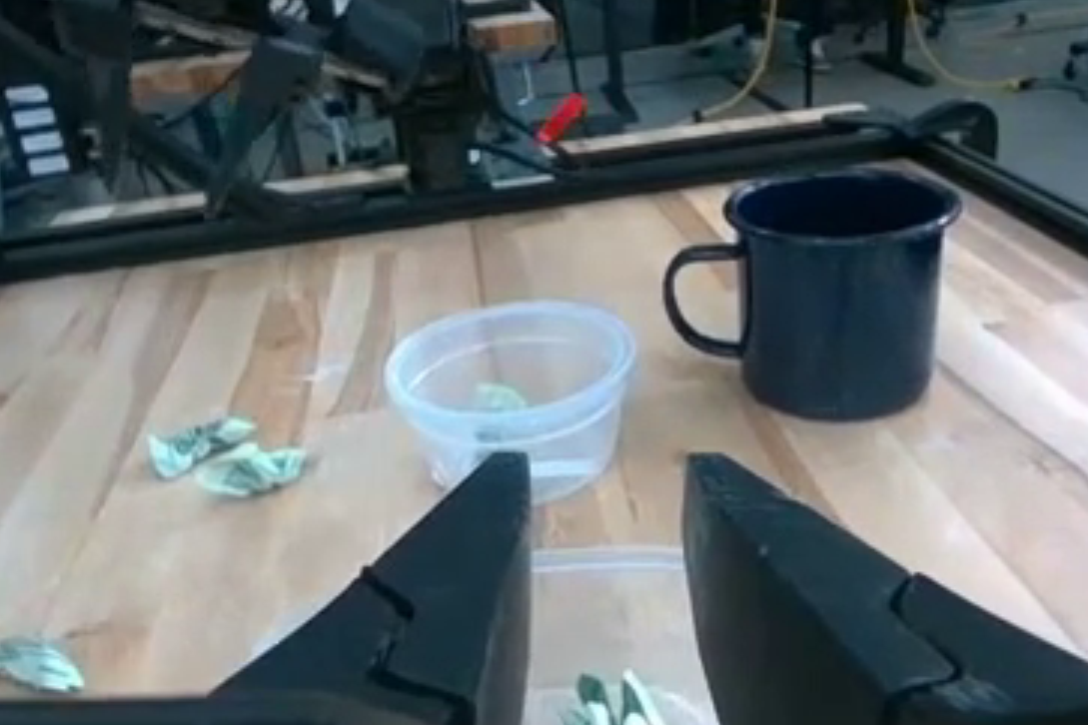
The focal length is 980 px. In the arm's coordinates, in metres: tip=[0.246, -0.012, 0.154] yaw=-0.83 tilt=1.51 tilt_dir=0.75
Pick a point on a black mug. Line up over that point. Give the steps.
Black mug: at (834, 253)
Spot straight below the gripper: below the picture
Offset right in the picture ≈ 0.100 m
Offset up in the picture ≈ 0.288 m
Picture right, in the arm's axes = (cos(yaw), sin(yaw)) = (cos(-0.83), sin(-0.83)) = (0.675, -0.738)
Picture up, in the arm's axes = (-sin(yaw), cos(yaw)) = (0.738, 0.675)
Move = offset right × picture right + offset up × picture up = 0.100 × (0.675, -0.738) + 0.288 × (0.738, 0.675) = (0.280, 0.121) m
Goal = tip + move = (0.246, -0.012) + (0.280, 0.121) = (0.526, 0.109) m
Length of the move = √(0.280² + 0.121²) = 0.305 m
Lined up to begin with (within 0.02 m)? 0.305 ≥ 0.02, so no
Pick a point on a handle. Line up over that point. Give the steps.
Handle: at (714, 253)
Spot straight below the gripper: below the picture
Offset right in the picture ≈ 0.058 m
Offset up in the picture ≈ 0.340 m
Picture right, in the arm's axes = (cos(yaw), sin(yaw)) = (cos(-0.83), sin(-0.83)) = (0.675, -0.738)
Picture up, in the arm's axes = (-sin(yaw), cos(yaw)) = (0.738, 0.675)
Move = offset right × picture right + offset up × picture up = 0.058 × (0.675, -0.738) + 0.340 × (0.738, 0.675) = (0.290, 0.187) m
Goal = tip + move = (0.246, -0.012) + (0.290, 0.187) = (0.536, 0.175) m
Length of the move = √(0.290² + 0.187²) = 0.345 m
Lined up to begin with (within 0.02 m)? 0.345 ≥ 0.02, so no
